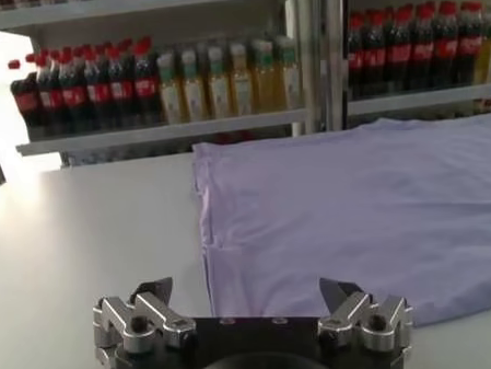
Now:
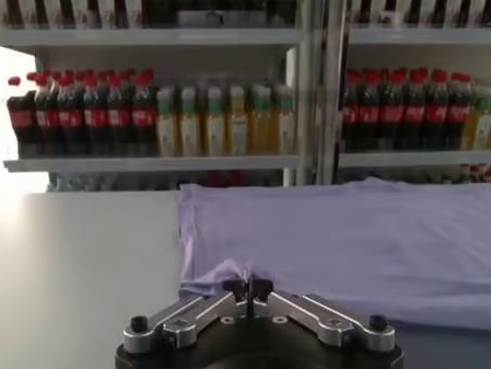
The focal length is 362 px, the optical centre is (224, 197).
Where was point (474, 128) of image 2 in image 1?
[486, 60]
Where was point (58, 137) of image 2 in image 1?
[64, 116]
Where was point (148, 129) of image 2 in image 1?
[152, 98]
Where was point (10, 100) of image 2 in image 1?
[13, 84]
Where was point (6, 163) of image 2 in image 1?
[18, 148]
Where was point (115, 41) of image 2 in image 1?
[108, 10]
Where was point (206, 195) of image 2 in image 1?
[218, 152]
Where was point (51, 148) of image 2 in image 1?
[60, 128]
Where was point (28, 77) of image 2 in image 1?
[27, 59]
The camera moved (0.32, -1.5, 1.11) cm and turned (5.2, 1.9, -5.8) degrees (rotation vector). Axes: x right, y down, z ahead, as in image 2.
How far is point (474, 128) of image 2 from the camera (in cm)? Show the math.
Same point in image 1: (486, 60)
Lens distortion: small
Without the rotation = (486, 60) rotated by (-5.2, -1.9, 5.8) degrees = (472, 124)
Parallax in y = 124 − 128 = -4 px, too small to triangulate
Estimated depth ≈ 111.9 cm
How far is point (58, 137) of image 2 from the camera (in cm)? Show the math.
Same point in image 1: (64, 116)
Lens distortion: small
Without the rotation = (64, 116) rotated by (-5.2, -1.9, 5.8) degrees = (60, 133)
Parallax in y = 133 − 137 = -4 px, too small to triangulate
Estimated depth ≈ 107.6 cm
